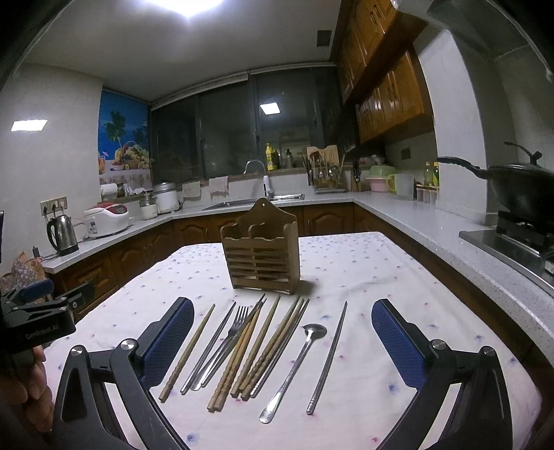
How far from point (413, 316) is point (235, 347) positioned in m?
0.276

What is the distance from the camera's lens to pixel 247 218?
46.5 centimetres

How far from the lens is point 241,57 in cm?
151.4

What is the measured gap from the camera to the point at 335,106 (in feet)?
6.098

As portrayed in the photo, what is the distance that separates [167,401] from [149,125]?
112.39 inches

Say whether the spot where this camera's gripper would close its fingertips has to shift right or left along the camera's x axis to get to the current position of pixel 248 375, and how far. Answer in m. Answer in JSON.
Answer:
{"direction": "left", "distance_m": 0.041}

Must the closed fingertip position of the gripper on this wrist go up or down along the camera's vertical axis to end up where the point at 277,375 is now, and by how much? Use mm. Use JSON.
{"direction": "down", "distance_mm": 131}

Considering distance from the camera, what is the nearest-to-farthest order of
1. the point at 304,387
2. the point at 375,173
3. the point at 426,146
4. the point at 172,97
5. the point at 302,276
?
1. the point at 304,387
2. the point at 302,276
3. the point at 426,146
4. the point at 375,173
5. the point at 172,97

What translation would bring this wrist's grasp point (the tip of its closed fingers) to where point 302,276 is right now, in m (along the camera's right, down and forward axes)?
(0.047, 0.052, 0.349)

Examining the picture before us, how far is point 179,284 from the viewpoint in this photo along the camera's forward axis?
48.9 cm

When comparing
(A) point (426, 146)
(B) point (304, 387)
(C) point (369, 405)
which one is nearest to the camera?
(C) point (369, 405)

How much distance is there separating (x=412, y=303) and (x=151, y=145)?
2.844 meters

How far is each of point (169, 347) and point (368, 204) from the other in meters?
1.151

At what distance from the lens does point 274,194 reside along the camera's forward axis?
197.7cm

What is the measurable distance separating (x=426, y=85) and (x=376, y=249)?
860 mm

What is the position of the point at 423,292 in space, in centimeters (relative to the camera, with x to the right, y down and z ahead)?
(26.4, 10.2, 32.6)

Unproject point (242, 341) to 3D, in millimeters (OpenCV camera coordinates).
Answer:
(-58, 153, 286)

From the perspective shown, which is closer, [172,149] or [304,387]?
[304,387]

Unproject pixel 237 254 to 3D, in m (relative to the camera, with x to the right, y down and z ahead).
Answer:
(-0.091, 0.034, 0.426)

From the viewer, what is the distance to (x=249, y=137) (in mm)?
2044

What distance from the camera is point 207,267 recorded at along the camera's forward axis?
1.921 ft

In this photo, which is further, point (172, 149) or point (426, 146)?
point (172, 149)

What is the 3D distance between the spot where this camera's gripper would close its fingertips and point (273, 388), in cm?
15.5

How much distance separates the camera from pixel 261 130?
6.601ft

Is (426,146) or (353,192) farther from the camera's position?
(353,192)

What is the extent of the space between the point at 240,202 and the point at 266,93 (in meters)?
1.239

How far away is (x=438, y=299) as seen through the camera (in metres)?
0.292
